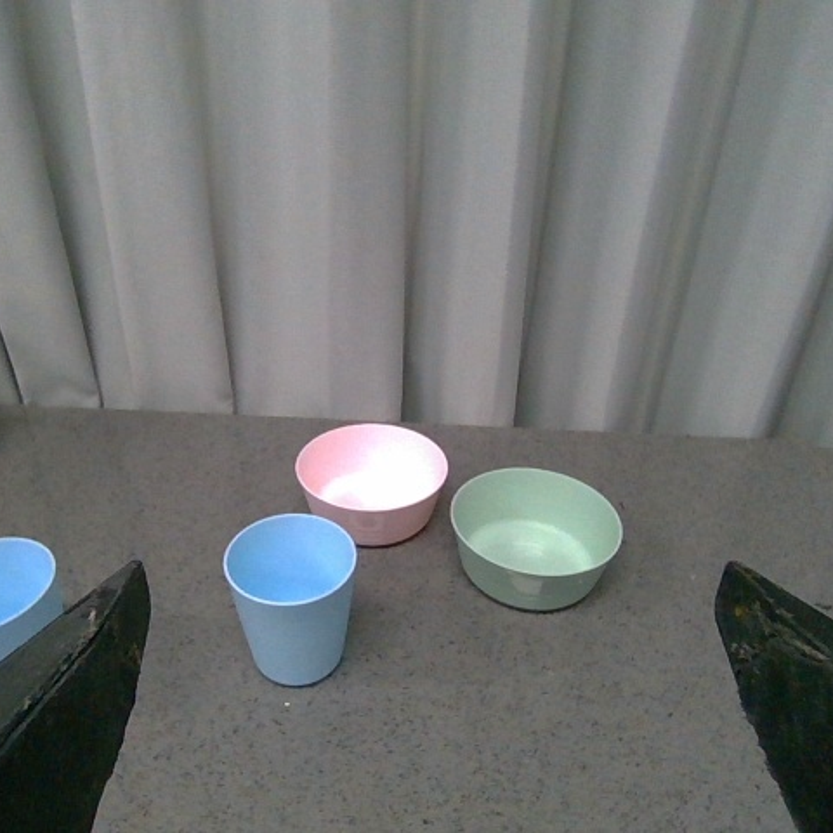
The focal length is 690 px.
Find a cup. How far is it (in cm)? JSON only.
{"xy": [288, 564], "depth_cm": 44.8}
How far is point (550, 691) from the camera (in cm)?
42.0
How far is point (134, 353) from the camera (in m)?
0.677
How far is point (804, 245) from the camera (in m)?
0.585
